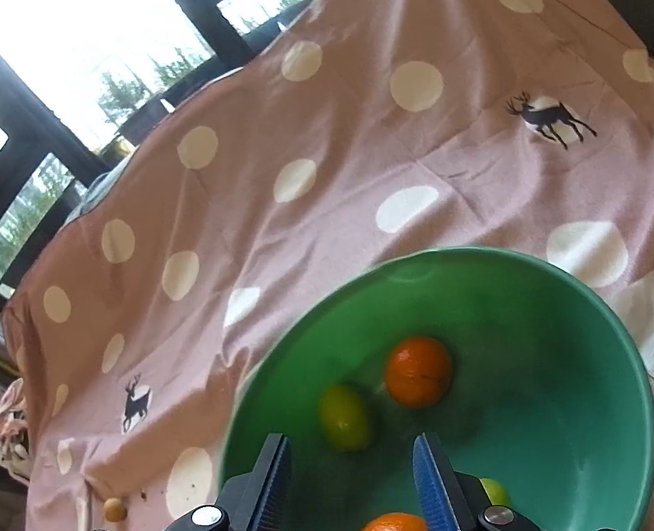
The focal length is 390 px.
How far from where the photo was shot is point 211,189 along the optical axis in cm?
53.7

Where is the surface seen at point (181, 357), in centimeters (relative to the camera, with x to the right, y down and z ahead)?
(-17.3, 10.2, 42.5)

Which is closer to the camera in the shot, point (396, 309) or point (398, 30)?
point (396, 309)

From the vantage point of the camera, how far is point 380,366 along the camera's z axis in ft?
0.79

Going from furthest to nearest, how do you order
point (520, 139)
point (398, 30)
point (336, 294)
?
1. point (398, 30)
2. point (520, 139)
3. point (336, 294)

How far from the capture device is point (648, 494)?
0.237 ft

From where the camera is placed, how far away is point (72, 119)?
1019 millimetres

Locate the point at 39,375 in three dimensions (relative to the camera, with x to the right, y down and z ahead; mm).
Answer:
(-586, 181, 600)

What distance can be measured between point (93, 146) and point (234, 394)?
3.847ft

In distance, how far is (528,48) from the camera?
366 mm

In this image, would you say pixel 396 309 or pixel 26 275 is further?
pixel 26 275

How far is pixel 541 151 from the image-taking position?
12.97 inches

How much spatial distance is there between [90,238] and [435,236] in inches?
21.72

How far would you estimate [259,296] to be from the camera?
37.8 cm

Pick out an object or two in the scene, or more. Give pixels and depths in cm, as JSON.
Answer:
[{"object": "mandarin", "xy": [418, 370], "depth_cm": 20.8}, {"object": "tablecloth", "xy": [357, 177], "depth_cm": 45.7}, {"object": "bowl", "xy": [634, 352], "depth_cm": 10.6}, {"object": "lime", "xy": [345, 417], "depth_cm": 21.2}]

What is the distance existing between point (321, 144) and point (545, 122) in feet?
0.91

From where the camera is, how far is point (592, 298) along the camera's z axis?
13.1 cm

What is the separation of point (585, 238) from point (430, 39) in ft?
1.07
